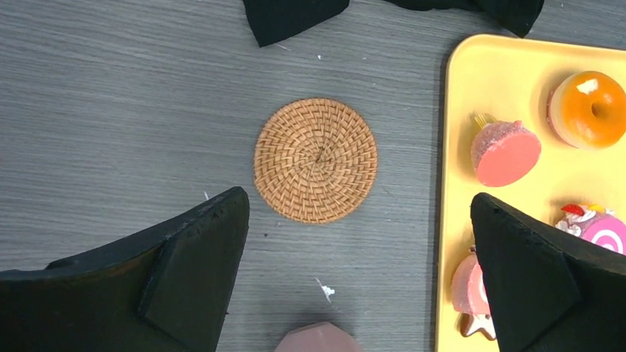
Do the gripper's fingertips sit more than 23cm away from the coaster near (316, 144), measured in a straight line? Return JSON.
=> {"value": false}
In image coordinates, is the orange donut located right or left of the coaster near (316, 144)? Return JSON.
=> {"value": "right"}
